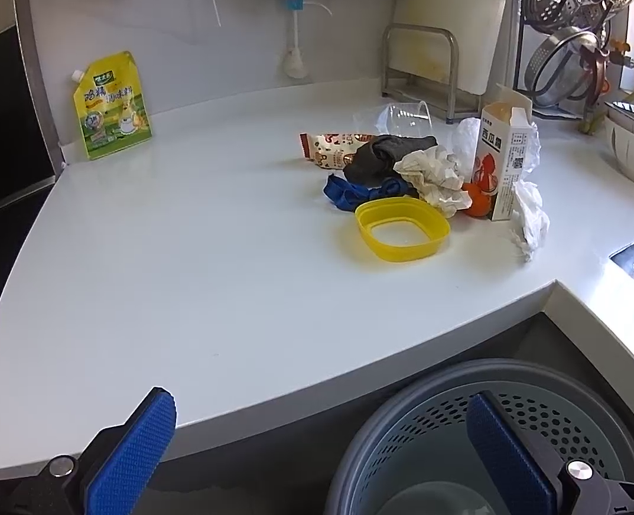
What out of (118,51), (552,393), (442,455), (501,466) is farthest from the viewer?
(118,51)

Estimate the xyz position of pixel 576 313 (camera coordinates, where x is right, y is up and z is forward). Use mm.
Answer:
(212, -41, 239)

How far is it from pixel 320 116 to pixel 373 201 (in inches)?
13.99

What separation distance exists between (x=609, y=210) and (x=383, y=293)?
358 millimetres

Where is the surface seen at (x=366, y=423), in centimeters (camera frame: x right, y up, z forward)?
(3.6, -12.0, 24.2)

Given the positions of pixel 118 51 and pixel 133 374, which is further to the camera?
pixel 118 51

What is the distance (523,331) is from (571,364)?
0.059 metres

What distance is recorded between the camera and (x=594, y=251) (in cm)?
28.4

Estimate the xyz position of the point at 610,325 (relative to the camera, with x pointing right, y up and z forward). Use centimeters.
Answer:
(22.8, -4.7, 21.0)

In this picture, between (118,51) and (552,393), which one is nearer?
(552,393)

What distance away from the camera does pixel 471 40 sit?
46.6 cm

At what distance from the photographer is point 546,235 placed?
305mm

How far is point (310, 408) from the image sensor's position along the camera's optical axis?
0.210 meters

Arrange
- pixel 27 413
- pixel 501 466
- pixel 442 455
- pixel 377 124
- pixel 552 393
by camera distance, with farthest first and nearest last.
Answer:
pixel 377 124
pixel 442 455
pixel 552 393
pixel 27 413
pixel 501 466

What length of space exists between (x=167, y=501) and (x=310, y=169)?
1.227 feet

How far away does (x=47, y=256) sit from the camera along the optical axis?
1.029 feet

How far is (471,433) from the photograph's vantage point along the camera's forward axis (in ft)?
0.329

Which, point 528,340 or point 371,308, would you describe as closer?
point 371,308

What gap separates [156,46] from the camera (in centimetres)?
52.2

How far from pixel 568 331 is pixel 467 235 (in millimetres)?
126

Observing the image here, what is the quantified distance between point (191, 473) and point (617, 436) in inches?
13.64

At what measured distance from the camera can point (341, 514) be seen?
191mm

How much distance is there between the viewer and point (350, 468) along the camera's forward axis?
21.5 centimetres
